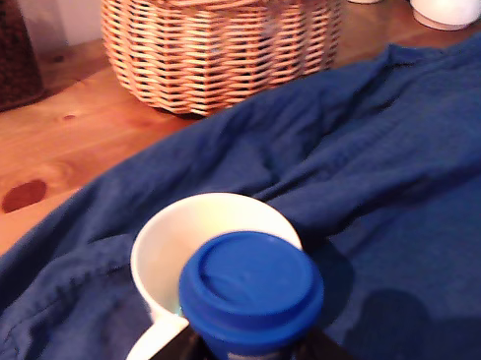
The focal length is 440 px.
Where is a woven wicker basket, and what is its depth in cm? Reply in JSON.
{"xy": [190, 52], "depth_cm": 34.6}
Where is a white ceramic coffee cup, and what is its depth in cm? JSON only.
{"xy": [174, 233], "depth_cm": 24.0}
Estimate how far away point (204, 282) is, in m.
0.104
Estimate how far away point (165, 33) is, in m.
0.340
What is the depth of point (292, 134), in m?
0.370
